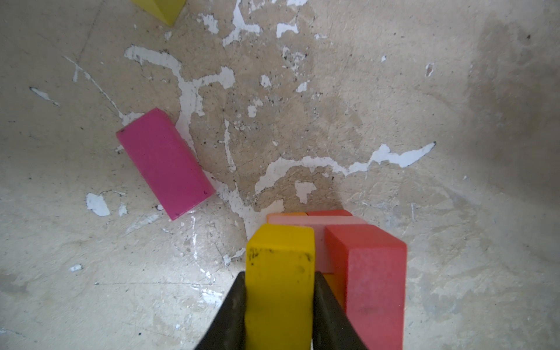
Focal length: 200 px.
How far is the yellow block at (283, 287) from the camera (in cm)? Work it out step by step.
Actual size ≈ 2.7 cm
Endpoints: (245, 286), (313, 288)
Apparent size = √((313 - 245)² + (288 - 286)²) = 68 px
Distance from the camera = focal length × actual size / apparent size = 200 × 2.7 / 68 = 7.9 cm
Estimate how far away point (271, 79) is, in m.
0.139
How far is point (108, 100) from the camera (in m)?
0.130
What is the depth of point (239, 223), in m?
0.141
